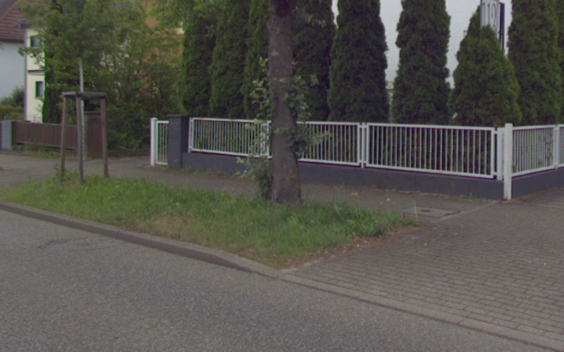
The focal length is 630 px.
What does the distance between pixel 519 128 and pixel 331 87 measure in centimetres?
374

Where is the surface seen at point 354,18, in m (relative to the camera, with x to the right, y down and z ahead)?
(1.33, -2.80, 11.28)

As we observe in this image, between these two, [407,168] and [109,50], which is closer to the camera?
[407,168]

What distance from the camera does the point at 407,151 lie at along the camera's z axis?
10545mm

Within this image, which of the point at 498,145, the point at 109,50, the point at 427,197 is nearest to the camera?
the point at 498,145

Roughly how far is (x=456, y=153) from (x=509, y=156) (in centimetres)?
86

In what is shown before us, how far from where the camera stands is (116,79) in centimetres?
1948

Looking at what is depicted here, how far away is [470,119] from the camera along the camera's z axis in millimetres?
9578

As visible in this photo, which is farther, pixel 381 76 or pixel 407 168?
pixel 381 76

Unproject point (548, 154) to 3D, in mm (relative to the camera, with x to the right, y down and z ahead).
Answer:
(4595, -329, 10510)

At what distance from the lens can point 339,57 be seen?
37.3ft

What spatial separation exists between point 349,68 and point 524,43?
3078mm

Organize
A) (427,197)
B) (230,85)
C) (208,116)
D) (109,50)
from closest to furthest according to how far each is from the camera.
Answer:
(427,197) < (109,50) < (230,85) < (208,116)

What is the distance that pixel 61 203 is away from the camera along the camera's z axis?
10858 millimetres

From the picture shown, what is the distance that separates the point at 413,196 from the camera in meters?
10.0

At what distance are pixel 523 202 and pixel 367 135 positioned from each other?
10.4ft

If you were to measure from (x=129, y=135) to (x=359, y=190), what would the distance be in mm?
11269

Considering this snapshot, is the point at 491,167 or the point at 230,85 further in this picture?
the point at 230,85

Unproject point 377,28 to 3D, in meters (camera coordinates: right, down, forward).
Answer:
(1.76, -2.63, 11.38)

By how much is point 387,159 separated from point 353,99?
48.5 inches

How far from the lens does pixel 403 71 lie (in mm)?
10396

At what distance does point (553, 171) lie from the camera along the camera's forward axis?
10.6m

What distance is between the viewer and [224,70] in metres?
13.8
